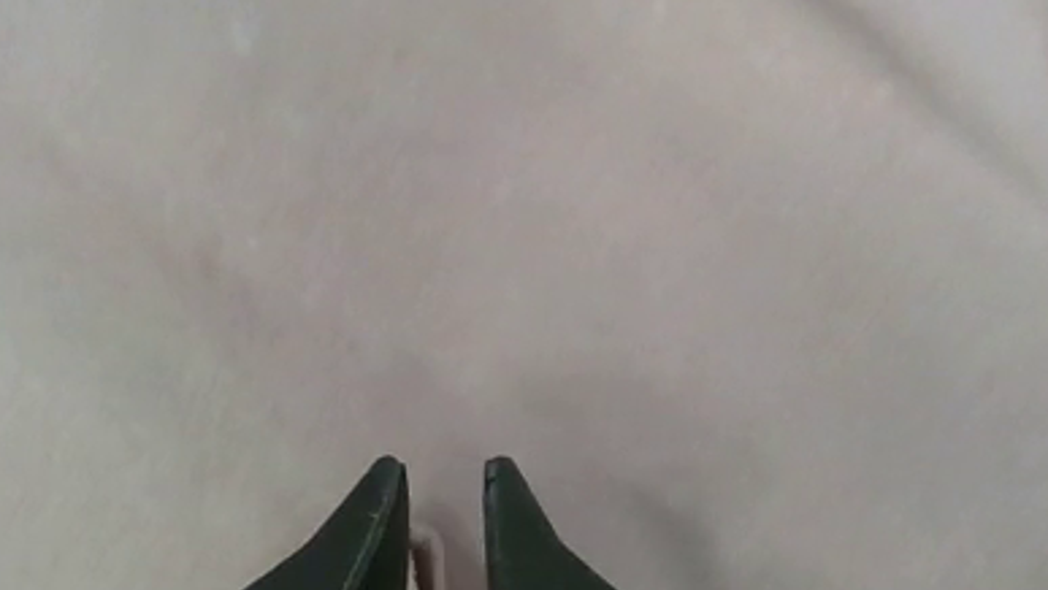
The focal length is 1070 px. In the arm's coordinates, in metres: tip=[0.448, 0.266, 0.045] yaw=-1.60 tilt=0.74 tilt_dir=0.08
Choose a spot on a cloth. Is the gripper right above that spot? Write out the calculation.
Cloth: pixel (762, 109)
Where the gripper would land: (464, 434)
Error right in the picture: about 0.047 m
Error up in the picture: about 0.051 m
Picture right, in the arm's axes = (cos(yaw), sin(yaw)) = (cos(-1.60), sin(-1.60)) = (-0.029, -1.000)
Picture up, in the arm's axes = (-sin(yaw), cos(yaw)) = (1.000, -0.029)
Move = error right * picture right + error up * picture up = 0.047 * (-0.029, -1.000) + 0.051 * (1.000, -0.029) = (0.050, -0.048) m
New position = tip + move = (0.448, 0.266) + (0.050, -0.048) = (0.498, 0.218) m
Length of the move = sqrt(0.050^2 + (-0.048)^2) = 0.069 m
Lined up (within 0.02 m)? 0.069 >= 0.02, so no
